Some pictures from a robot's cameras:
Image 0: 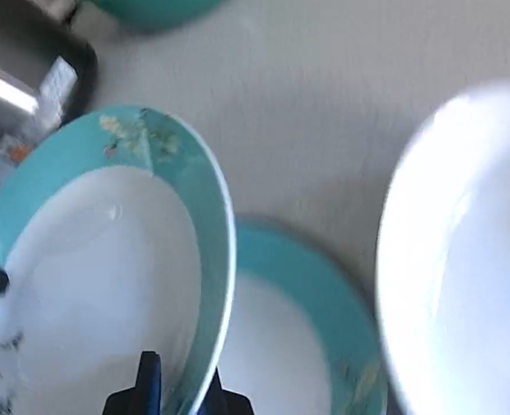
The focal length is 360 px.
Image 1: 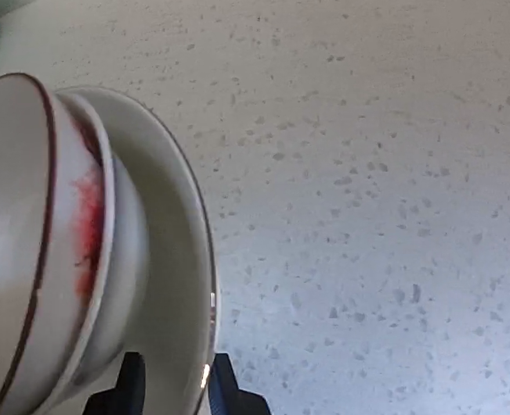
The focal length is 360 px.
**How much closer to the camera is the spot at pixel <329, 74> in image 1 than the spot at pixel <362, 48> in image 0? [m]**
0.070 metres

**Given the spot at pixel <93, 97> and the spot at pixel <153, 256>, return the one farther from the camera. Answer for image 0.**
The spot at pixel <93, 97>

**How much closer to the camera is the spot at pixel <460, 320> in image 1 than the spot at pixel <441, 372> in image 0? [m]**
0.021 metres

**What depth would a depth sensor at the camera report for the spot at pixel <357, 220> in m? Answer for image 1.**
Approximately 0.133 metres

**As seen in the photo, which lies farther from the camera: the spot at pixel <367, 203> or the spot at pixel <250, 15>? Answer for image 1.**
The spot at pixel <250, 15>

